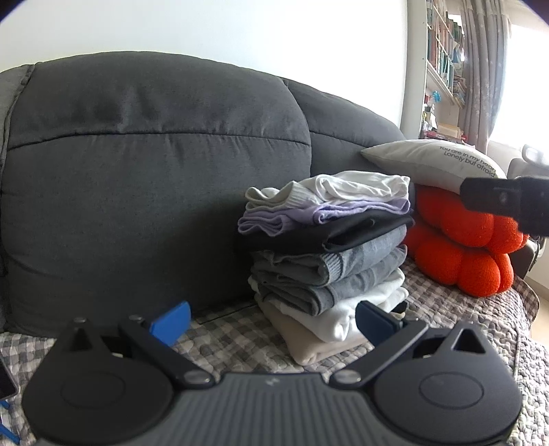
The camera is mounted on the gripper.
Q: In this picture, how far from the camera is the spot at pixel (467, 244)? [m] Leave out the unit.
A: 0.458
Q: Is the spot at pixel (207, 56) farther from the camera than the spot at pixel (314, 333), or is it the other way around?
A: spot at pixel (207, 56)
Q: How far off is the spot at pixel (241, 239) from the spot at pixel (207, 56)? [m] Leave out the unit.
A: 0.496
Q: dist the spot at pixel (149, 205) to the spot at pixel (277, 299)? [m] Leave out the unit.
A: 0.199
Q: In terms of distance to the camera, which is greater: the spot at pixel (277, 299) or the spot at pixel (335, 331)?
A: spot at pixel (277, 299)
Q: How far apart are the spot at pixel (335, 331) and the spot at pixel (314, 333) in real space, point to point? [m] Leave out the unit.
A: 0.033
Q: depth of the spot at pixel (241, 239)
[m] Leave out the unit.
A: 0.340
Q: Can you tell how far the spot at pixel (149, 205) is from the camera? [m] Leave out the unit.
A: 0.296
